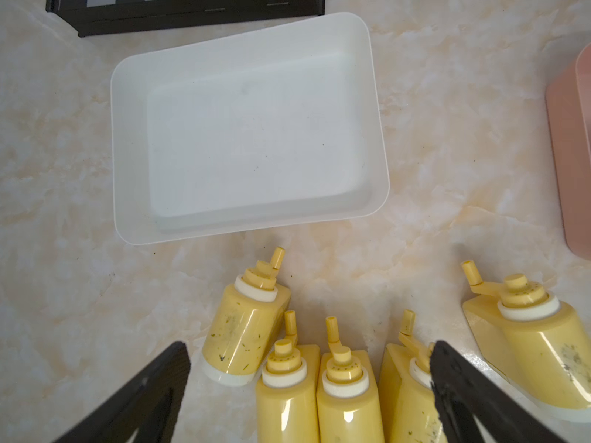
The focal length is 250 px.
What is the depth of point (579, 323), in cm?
15.9
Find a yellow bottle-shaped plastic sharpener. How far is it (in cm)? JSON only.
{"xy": [245, 326], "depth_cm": 18.0}
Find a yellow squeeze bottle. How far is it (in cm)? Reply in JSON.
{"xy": [536, 345], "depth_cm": 16.1}
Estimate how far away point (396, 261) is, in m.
0.252
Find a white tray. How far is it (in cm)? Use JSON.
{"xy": [248, 143], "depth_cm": 27.6}
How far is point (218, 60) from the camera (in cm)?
27.5
